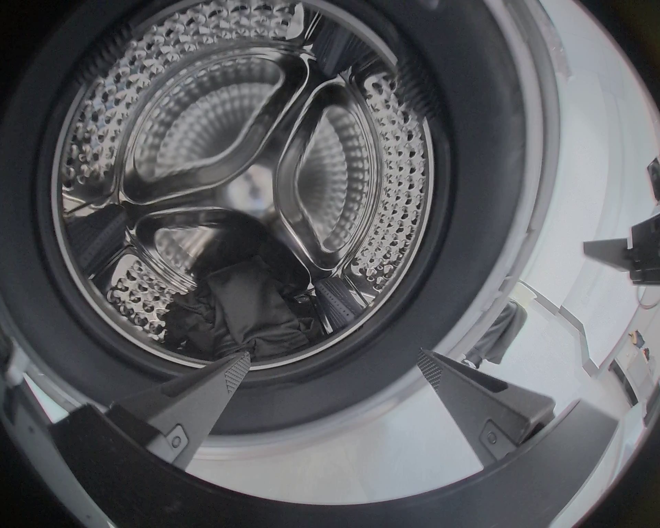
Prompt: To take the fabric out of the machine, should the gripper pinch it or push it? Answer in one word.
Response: Pinch

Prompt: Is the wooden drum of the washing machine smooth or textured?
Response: The drum is shiny metal rather than wood, and parts of its surface are textured with bumps.

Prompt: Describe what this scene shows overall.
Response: A gripper with two dark, pointed fingers is in front of the open round door of a white washing machine. Inside the shiny metal drum, a crumpled piece of dark fabric lies at the bottom. Part of another gripper is visible at the right side.

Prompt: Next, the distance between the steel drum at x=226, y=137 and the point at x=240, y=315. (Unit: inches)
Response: Close to 10.5 inches.

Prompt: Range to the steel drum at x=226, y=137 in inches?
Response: It's 8.5 inches away.

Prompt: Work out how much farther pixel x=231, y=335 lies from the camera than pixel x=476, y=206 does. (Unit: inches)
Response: Approximately 4.3 inches.

